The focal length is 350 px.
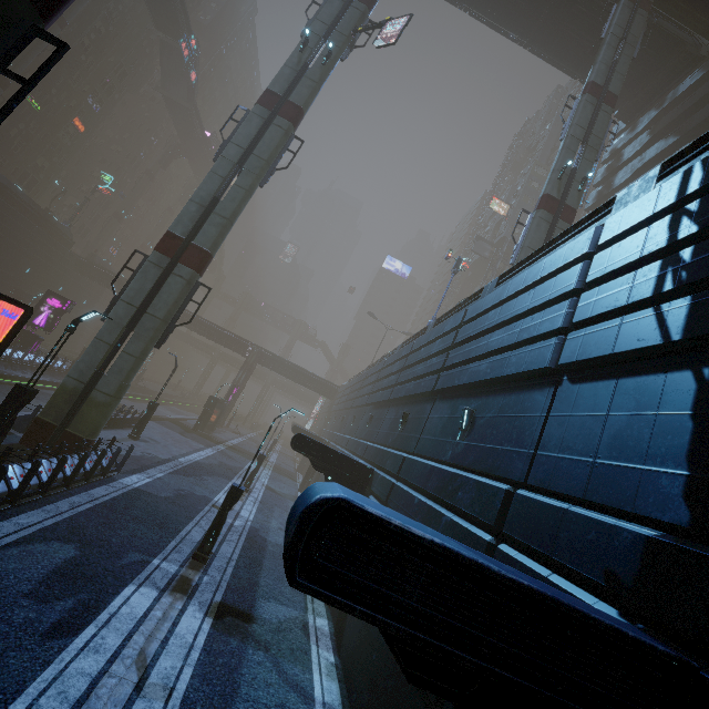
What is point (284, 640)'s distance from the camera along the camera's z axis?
31.3ft

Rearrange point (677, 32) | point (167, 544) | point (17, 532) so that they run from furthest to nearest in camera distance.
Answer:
point (677, 32) → point (167, 544) → point (17, 532)

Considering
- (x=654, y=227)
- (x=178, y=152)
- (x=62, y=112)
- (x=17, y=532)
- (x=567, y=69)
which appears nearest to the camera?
(x=654, y=227)

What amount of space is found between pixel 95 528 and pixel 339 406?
2932 cm

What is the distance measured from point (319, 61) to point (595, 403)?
2149 centimetres

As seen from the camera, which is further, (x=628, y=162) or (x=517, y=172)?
(x=517, y=172)

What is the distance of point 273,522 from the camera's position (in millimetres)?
19094

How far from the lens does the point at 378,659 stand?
802 cm

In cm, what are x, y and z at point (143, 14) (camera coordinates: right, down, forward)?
(-3105, -4996, 5216)

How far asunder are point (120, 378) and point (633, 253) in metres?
16.7

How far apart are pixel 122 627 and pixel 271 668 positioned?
346 centimetres

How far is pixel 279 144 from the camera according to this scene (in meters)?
17.4

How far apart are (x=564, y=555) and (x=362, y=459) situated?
1423 cm

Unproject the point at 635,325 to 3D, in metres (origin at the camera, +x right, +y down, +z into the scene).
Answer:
(4.29, -0.45, 5.41)

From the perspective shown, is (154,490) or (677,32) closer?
(154,490)

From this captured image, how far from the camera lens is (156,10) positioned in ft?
140

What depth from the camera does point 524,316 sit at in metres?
9.09

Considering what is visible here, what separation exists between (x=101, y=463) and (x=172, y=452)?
31.0 feet

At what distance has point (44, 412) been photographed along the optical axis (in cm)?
1362

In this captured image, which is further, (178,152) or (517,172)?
(517,172)

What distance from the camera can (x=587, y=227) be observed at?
919 cm

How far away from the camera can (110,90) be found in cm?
5156

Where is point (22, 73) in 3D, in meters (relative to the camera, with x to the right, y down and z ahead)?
(-38.84, -32.88, 41.50)
